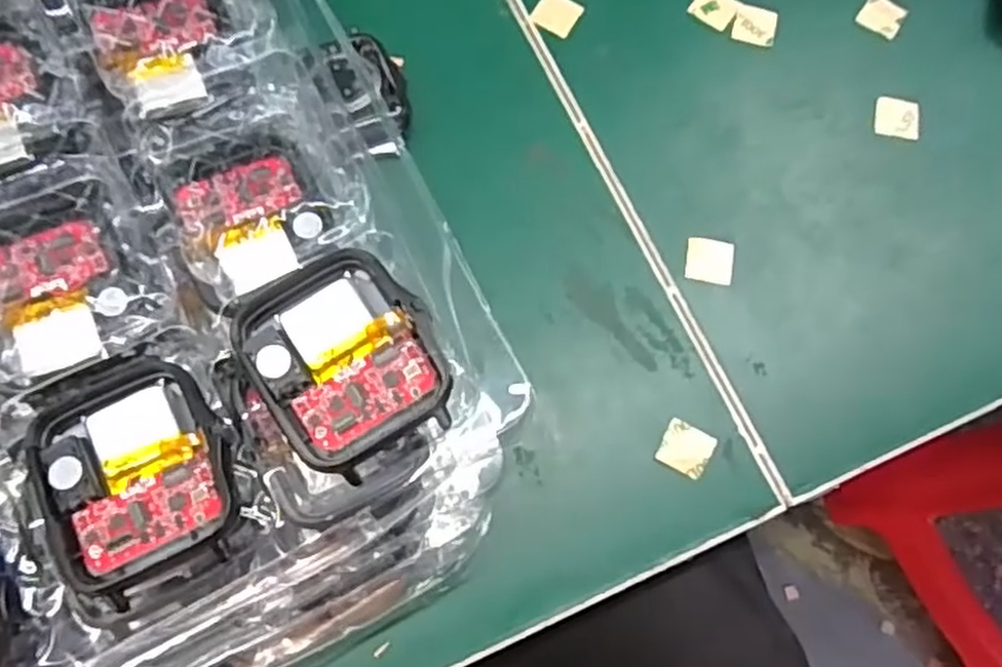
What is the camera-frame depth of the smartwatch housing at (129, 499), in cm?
16.1
